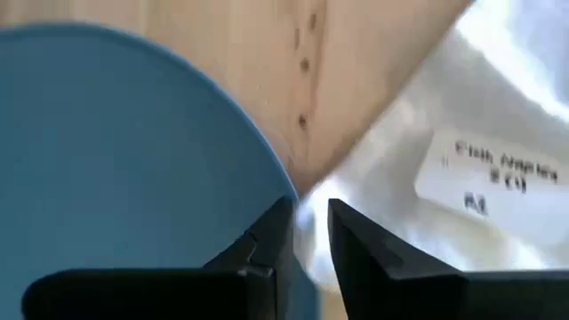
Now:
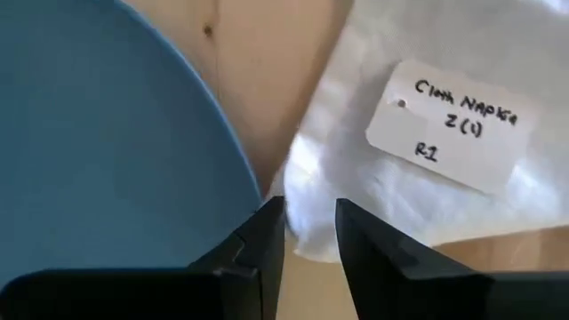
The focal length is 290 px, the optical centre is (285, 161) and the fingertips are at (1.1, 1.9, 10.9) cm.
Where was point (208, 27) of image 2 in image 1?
[303, 118]
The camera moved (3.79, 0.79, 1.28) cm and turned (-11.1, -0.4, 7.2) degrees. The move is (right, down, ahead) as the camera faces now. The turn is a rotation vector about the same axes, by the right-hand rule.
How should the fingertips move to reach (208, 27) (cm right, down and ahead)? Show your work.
Same point in image 1: (303, 118)
Lens distortion: small
Without the rotation = (303, 118) rotated by (11.1, 0.4, -7.2) degrees = (297, 56)
Disparity in x = 297 − 208 = 89 px
Pixels from centre = 297 − 285 = 12 px
Depth = (focal length × move right − pixels from centre × move ahead) / disparity = (290 × 3.79 − 12 × 1.28) / 89 = (1099.1 − 15.36) / 89 = 1083.74 / 89 = 12.2 cm
Right of the camera = (x − centre x) × depth / focal length = (208 − 285) × 12.2 / 290 = -3.2 cm
Down from the camera = (y − centre y) × depth / focal length = (27 − 161) × 12.2 / 290 = -5.6 cm
Offset = (right, down, depth) − fingertips = (-3.2, -5.6, 12.2) − (1.1, 1.9, 10.9) = (-4.3, -7.5, 1.3) cm
Would the fingertips close on that exact spot? no
